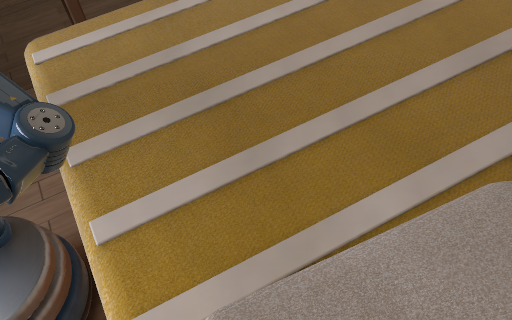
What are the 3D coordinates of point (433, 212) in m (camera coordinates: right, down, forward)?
(0.335, 0.099, 0.921)

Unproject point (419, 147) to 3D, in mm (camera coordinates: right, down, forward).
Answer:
(404, -31, 1205)

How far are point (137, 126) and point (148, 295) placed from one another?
54.7 cm

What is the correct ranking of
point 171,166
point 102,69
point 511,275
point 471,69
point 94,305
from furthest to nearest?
1. point 94,305
2. point 102,69
3. point 471,69
4. point 171,166
5. point 511,275

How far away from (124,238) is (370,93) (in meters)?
0.760

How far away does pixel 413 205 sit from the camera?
1.077 metres

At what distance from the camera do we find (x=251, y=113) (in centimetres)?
138.0

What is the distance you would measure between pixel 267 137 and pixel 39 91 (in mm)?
847

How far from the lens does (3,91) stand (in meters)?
0.962

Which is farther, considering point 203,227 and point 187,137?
point 187,137

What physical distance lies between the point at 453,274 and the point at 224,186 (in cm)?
57.7

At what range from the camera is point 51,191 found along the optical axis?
229.6cm

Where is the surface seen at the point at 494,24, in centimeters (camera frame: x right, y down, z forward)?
(74.7, -42.4, 152.7)

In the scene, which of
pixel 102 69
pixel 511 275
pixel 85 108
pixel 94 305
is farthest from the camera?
pixel 94 305

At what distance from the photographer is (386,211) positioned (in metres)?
1.074

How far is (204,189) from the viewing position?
3.904ft

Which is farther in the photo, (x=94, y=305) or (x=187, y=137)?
(x=94, y=305)

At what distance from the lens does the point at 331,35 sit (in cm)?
160.4

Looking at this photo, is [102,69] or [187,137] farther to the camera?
[102,69]

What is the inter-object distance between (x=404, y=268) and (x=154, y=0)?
5.039 feet

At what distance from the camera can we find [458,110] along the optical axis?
1278 mm

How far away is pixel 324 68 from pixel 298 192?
1.625 feet

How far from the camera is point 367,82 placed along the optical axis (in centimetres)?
140.8
